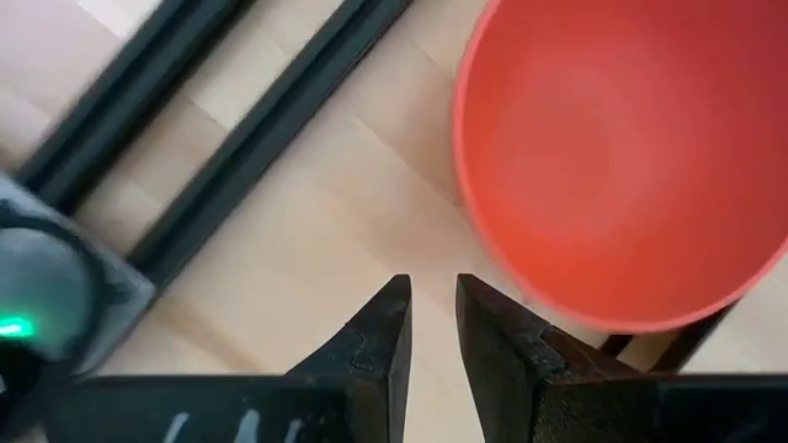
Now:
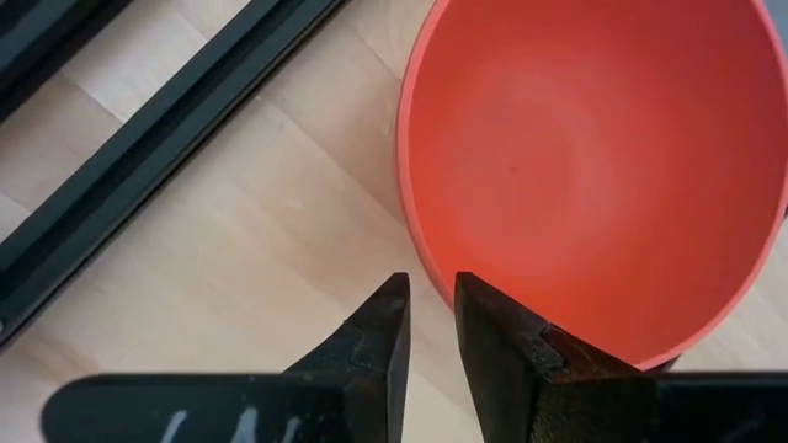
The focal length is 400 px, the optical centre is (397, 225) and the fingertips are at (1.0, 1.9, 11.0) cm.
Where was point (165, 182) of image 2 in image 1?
[258, 180]
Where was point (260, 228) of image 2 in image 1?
[338, 214]
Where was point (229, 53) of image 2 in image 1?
[310, 68]
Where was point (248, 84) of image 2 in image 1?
[325, 92]
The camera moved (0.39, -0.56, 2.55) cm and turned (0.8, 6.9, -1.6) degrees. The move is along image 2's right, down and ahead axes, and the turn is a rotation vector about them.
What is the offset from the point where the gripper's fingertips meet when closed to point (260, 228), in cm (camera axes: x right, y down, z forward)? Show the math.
Same point in image 1: (338, 214)
Lens distortion: small
Without the rotation = (338, 214) rotated by (-0.8, -6.9, 1.6) degrees = (288, 217)
Disparity in x = 288 − 260 = 28 px
Pixels from centre = 288 − 397 = -109 px
Depth = (focal length × move right − pixels from centre × move ahead) / disparity = (400 × 0.39 − (-109) × 2.55) / 28 = (156 − (-277.95)) / 28 = 433.95 / 28 = 15.5 cm
Right of the camera = (x − centre x) × depth / focal length = (260 − 397) × 15.5 / 400 = -5.3 cm
Down from the camera = (y − centre y) × depth / focal length = (228 − 225) × 15.5 / 400 = 0.1 cm
Offset = (right, down, depth) − fingertips = (-5.3, 0.1, 15.5) − (1.0, 1.9, 11.0) = (-6.3, -1.8, 4.5) cm
Between the fingers? no
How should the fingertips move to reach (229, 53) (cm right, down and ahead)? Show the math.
Same point in image 1: (310, 68)
Lens distortion: small
Without the rotation = (310, 68) rotated by (-0.8, -6.9, 1.6) degrees = (263, 66)
Disparity in x = 263 − 229 = 34 px
Pixels from centre = 263 − 397 = -134 px
Depth = (focal length × move right − pixels from centre × move ahead) / disparity = (400 × 0.39 − (-134) × 2.55) / 34 = (156 − (-341.7)) / 34 = 497.7 / 34 = 14.6 cm
Right of the camera = (x − centre x) × depth / focal length = (229 − 397) × 14.6 / 400 = -6.1 cm
Down from the camera = (y − centre y) × depth / focal length = (53 − 225) × 14.6 / 400 = -6.3 cm
Offset = (right, down, depth) − fingertips = (-6.1, -6.3, 14.6) − (1.0, 1.9, 11.0) = (-7.1, -8.2, 3.6) cm
Between the fingers? no
